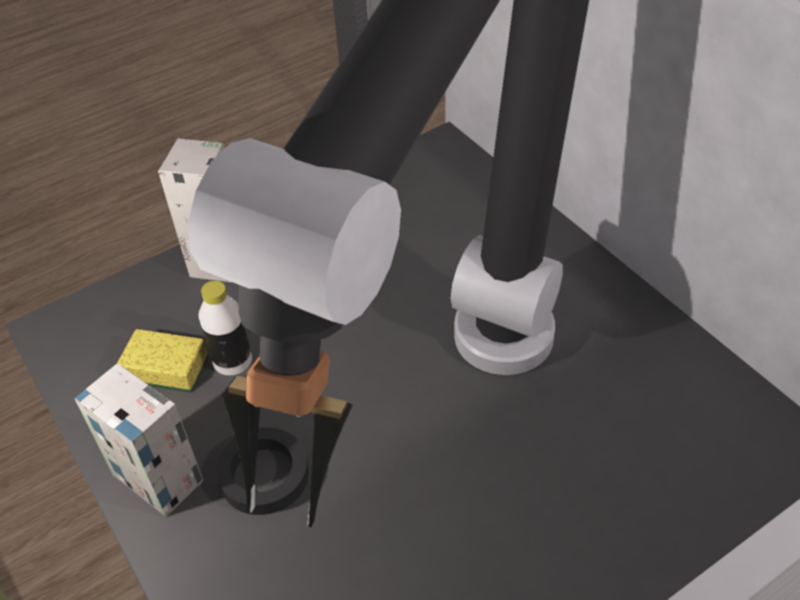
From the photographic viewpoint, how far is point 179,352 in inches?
48.68

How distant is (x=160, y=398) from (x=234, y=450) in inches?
5.92

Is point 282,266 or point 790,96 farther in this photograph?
point 790,96

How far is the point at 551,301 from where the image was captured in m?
1.21

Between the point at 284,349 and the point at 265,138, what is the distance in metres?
2.42

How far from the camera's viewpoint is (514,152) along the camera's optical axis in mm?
1047

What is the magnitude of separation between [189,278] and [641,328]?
662mm

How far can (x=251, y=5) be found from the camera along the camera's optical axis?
11.760ft

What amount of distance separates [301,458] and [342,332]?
0.745 feet

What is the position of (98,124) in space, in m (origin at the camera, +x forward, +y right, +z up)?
(3.100, -1.011, 0.589)

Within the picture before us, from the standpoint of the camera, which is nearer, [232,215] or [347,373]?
[232,215]

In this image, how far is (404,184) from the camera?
1.51 meters

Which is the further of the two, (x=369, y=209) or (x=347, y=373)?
(x=347, y=373)

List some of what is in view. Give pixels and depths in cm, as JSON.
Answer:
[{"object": "bottle", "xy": [224, 330], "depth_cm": 118.9}]

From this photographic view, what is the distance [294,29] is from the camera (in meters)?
3.45

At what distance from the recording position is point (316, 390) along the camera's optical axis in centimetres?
70.8

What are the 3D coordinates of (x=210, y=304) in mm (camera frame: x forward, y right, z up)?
(1169, -240, -6)

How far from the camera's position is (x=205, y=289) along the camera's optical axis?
1.17 m
